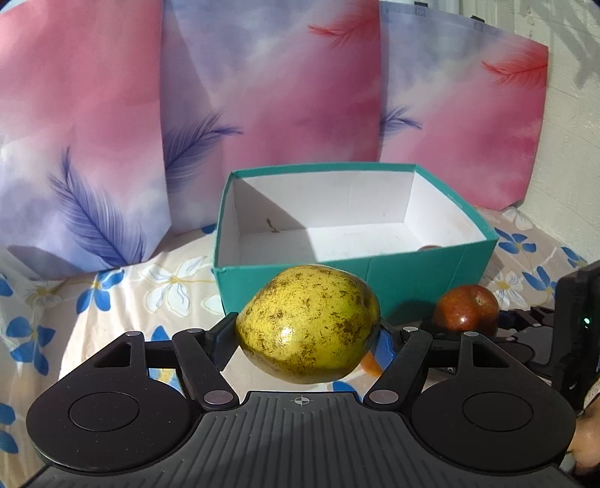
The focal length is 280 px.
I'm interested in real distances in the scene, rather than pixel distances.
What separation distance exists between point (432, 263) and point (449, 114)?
15.33 inches

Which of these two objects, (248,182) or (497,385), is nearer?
(497,385)

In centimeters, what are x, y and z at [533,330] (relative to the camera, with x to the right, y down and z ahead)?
(19.6, 6.9, 16.7)

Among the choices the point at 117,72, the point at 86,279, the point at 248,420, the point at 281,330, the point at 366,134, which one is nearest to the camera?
the point at 248,420

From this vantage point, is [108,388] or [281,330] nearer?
[108,388]

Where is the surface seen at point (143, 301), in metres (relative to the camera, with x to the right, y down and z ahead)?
(-0.201, 0.068, 0.315)

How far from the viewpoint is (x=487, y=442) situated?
4.0 centimetres

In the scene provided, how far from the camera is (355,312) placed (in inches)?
4.05

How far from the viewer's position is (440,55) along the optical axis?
391 millimetres

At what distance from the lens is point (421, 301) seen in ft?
0.890

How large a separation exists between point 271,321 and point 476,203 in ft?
1.913

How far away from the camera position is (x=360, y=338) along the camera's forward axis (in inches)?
4.02

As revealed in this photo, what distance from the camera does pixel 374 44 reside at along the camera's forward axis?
0.388m

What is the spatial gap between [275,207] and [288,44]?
25.8 cm

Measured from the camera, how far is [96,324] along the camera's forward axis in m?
0.279

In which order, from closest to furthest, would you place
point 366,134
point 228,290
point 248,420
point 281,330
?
point 248,420
point 281,330
point 228,290
point 366,134

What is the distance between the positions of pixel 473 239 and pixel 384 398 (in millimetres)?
292

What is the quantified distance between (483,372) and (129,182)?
1.341ft

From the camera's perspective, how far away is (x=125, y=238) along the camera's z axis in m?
0.349

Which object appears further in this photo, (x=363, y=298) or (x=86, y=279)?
(x=86, y=279)

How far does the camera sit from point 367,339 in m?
0.105

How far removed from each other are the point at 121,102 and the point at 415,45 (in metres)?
0.506

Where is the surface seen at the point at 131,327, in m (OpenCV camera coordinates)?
(-0.202, 0.095, 0.282)
